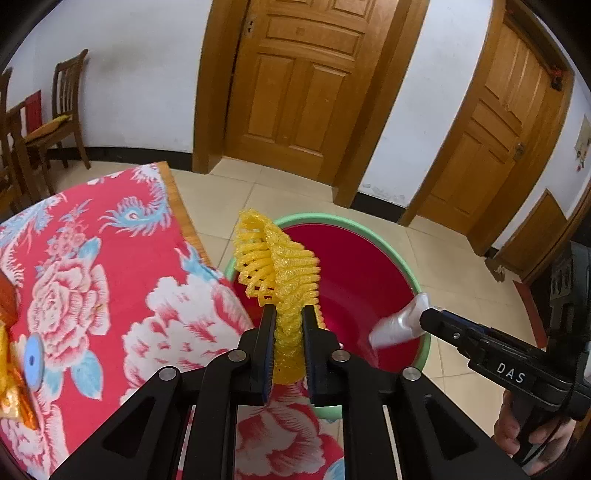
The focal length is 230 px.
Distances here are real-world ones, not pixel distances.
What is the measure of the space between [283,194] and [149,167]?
103.6 centimetres

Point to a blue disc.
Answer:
[33, 358]

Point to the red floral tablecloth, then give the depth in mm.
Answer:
[111, 277], 158 mm

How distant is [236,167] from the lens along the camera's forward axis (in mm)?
1371

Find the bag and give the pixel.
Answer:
(399, 325)

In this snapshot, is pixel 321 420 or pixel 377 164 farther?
pixel 377 164

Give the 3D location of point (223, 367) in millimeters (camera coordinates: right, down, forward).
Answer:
(-23, 38, 67)

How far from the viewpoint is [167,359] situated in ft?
0.43

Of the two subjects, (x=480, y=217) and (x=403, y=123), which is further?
(x=480, y=217)

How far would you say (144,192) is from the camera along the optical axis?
0.795 feet

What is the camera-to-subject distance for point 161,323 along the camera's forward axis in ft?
0.49

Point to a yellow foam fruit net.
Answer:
[277,266]

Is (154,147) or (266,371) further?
(154,147)

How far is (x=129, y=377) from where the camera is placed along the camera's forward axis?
0.368ft

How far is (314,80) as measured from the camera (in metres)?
1.01

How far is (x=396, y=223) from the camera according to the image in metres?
1.37

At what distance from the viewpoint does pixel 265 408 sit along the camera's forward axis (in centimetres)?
12.7

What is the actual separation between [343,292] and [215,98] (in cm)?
121.2

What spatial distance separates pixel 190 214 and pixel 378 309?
0.97 meters

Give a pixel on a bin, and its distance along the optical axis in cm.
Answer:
(369, 236), 30.4 cm

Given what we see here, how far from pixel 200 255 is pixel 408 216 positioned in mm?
1415

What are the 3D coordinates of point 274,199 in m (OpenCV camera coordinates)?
(-0.085, -0.291, 1.229)
